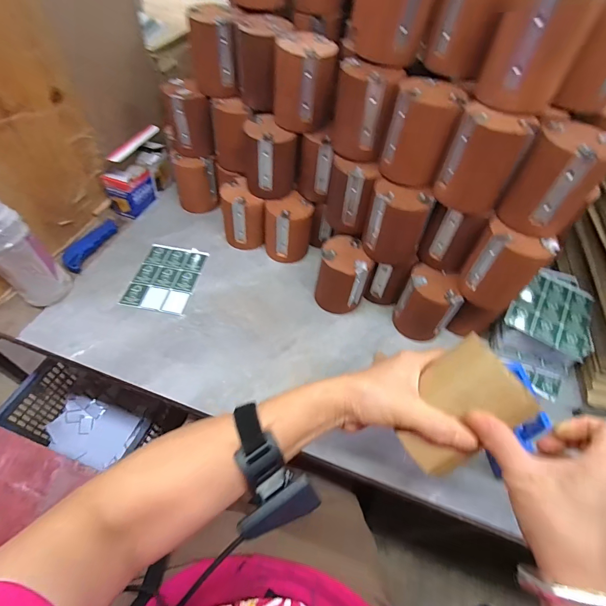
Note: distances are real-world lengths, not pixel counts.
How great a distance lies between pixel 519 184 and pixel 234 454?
0.413 metres

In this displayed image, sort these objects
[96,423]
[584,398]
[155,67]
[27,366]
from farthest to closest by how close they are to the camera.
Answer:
[27,366]
[96,423]
[155,67]
[584,398]

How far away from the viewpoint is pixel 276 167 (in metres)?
0.537

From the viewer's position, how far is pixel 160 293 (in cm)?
57.1

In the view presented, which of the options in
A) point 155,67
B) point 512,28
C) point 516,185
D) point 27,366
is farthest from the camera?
point 27,366

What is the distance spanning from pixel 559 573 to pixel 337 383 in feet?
0.647

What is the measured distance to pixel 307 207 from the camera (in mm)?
580

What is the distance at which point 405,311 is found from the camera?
0.532 m

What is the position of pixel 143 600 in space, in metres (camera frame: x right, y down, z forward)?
(-0.166, 0.310, 0.370)

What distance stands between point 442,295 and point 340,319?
0.515ft

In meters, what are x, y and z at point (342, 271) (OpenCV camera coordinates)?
(0.056, -0.045, 0.502)

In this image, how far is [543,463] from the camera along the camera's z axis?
0.870 ft

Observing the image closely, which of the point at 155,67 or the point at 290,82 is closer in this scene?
the point at 290,82

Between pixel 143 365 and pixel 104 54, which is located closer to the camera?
pixel 143 365

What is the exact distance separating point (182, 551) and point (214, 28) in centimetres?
66.9

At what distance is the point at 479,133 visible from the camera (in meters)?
0.369

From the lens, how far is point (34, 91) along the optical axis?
1.595 feet

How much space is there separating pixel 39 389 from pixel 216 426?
0.899 m

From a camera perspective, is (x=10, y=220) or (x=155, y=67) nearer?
(x=10, y=220)

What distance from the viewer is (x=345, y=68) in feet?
1.440

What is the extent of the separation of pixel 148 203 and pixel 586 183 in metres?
0.688

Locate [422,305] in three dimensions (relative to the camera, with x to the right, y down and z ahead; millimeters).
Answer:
(169, 3, 503)

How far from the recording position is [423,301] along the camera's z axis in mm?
497
